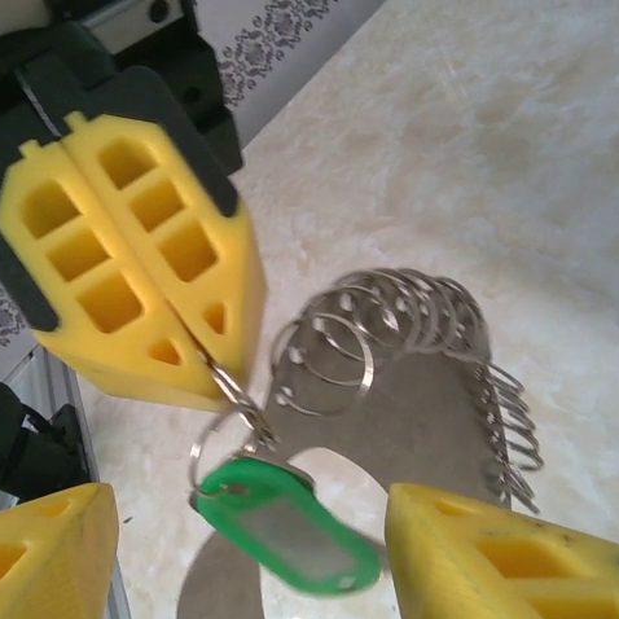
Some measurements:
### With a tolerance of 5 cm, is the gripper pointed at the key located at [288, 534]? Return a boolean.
true

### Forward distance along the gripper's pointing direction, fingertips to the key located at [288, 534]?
1.3 cm.

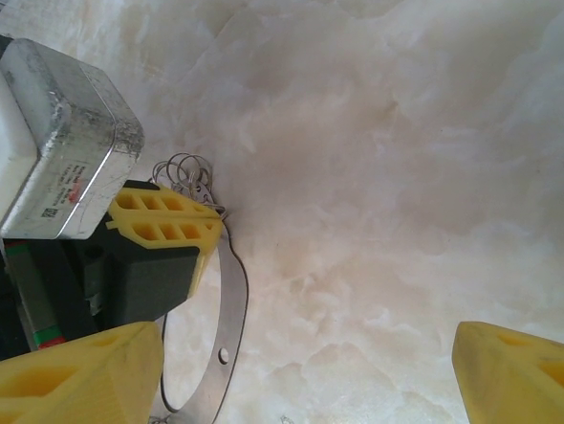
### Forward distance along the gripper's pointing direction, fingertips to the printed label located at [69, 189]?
2.7 cm.

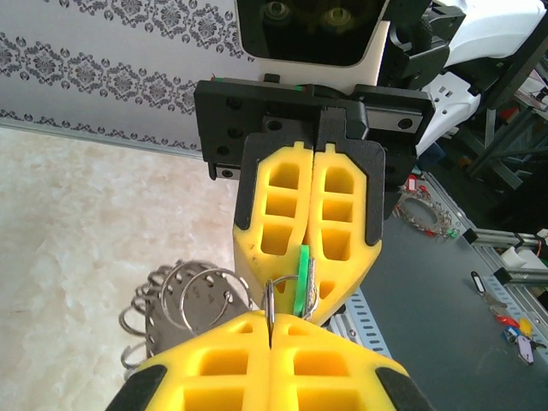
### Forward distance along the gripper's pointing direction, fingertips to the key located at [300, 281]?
1.2 cm.

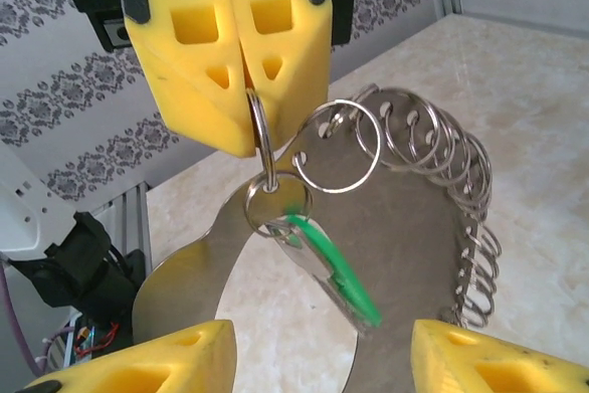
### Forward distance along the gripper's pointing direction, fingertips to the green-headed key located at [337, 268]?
3.4 cm.

